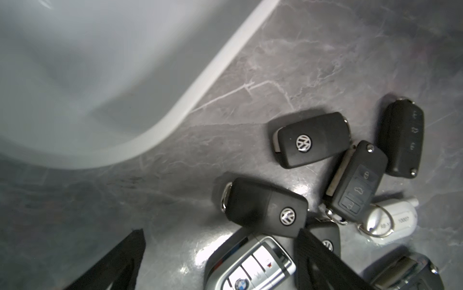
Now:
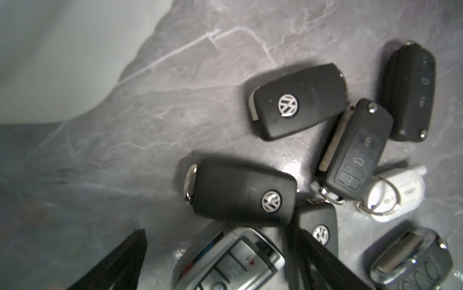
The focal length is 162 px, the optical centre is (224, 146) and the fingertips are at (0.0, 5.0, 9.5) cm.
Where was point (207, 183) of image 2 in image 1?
[240, 197]
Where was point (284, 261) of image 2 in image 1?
[295, 267]
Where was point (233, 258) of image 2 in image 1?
[255, 259]
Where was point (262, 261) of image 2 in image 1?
[277, 265]
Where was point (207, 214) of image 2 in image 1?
[238, 222]
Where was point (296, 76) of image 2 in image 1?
[310, 121]
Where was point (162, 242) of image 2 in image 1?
[199, 241]
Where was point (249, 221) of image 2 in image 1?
[269, 230]
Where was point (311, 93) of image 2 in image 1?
[321, 135]
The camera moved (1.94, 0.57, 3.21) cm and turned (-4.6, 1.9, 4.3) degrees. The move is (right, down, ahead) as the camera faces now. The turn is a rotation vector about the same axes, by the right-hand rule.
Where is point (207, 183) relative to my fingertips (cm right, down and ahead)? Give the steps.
Match in image 1: (240, 197)
Lens distortion: small
Corrected for the turn = (240, 197) rotated by (4.6, -1.9, -4.3) degrees = (238, 182)
Shift in x = 238 − 207 = 31 px
Pixels from centre = 238 − 224 = 14 px
Depth = (focal length × move right − pixels from centre × move ahead) ÷ shift = (162 × 1.94 − 14 × 3.21) ÷ 31 = (314.28 − 44.94) ÷ 31 = 269.34 ÷ 31 = 8.7 cm
Right of the camera = (x − centre x) × depth ÷ focal length = (207 − 224) × 8.7 ÷ 162 = -0.9 cm
Down from the camera = (y − centre y) × depth ÷ focal length = (183 − 146) × 8.7 ÷ 162 = 2.0 cm
Offset = (right, down, depth) − fingertips = (-0.9, 2.0, 8.7) − (0.0, 5.0, 9.5) = (-0.9, -3.0, -0.8) cm
Between the fingers? no
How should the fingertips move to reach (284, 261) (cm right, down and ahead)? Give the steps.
Match in image 1: (295, 267)
Lens distortion: small
Corrected for the turn = (295, 267) rotated by (4.6, -1.9, -4.3) degrees = (293, 241)
Shift in y = 241 − 261 = -20 px
Pixels from centre = 241 − 146 = 95 px
Depth = (focal length × move down − pixels from centre × move ahead) ÷ shift = (162 × 0.57 − 95 × 3.21) ÷ (-20) = (92.34 − 304.95) ÷ (-20) = -212.61 ÷ (-20) = 10.6 cm
Right of the camera ≈ 4.0 cm
Down from the camera ≈ 7.0 cm
Offset = (right, down, depth) − fingertips = (4.0, 7.0, 10.6) − (0.0, 5.0, 9.5) = (4.0, 2.0, 1.1) cm
Between the fingers? no
